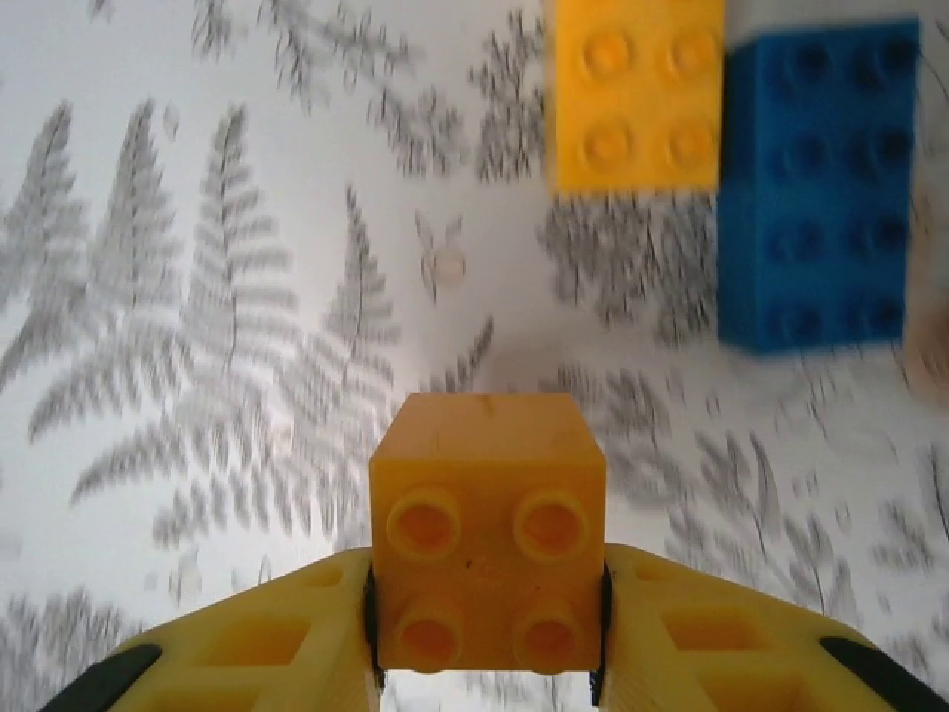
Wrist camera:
true length of the square orange-yellow lego brick at (x=490, y=482) ... 45 millimetres
the square orange-yellow lego brick at (x=490, y=482) aperture needed ... 31 millimetres
the square orange-yellow lego brick at (x=490, y=482) or the blue brick at (x=819, y=125) farther away ... the blue brick
